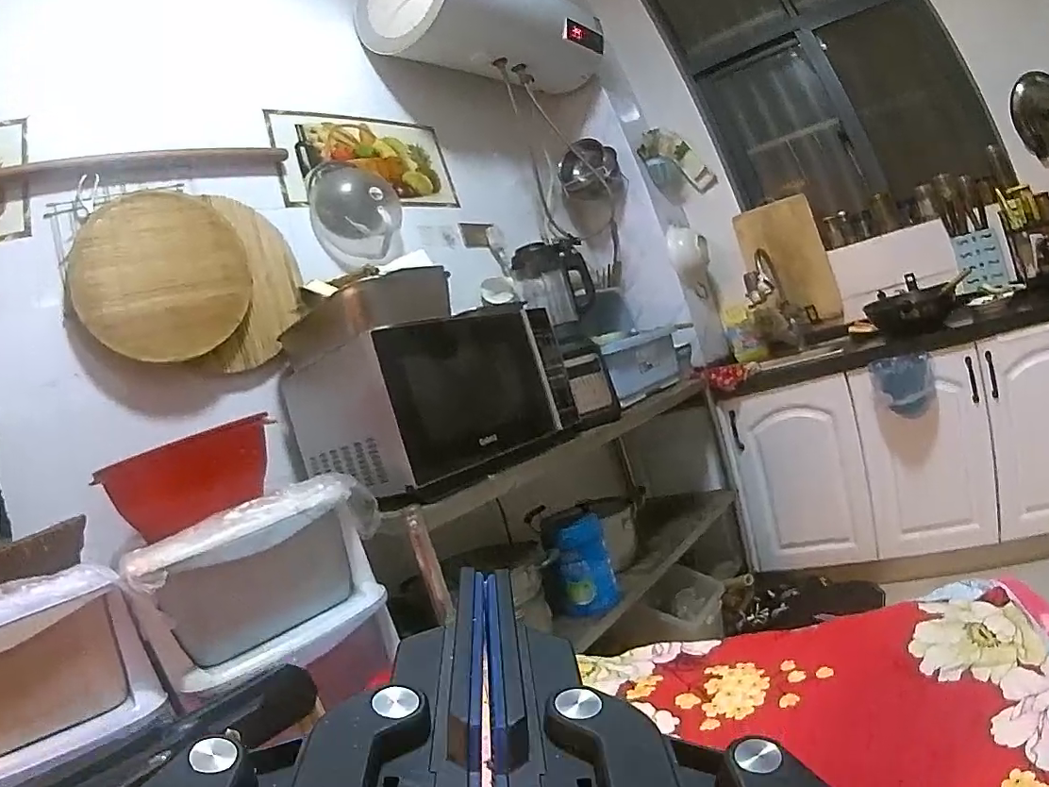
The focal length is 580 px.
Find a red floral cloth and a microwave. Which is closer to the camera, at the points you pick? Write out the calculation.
Red floral cloth: pixel (930, 695), depth ≈ 32.7 cm
Microwave: pixel (417, 410), depth ≈ 90.5 cm
Comparison: 32.7 < 90.5
Closer: red floral cloth
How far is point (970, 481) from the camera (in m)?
1.171
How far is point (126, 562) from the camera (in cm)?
60.1
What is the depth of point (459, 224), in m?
1.596
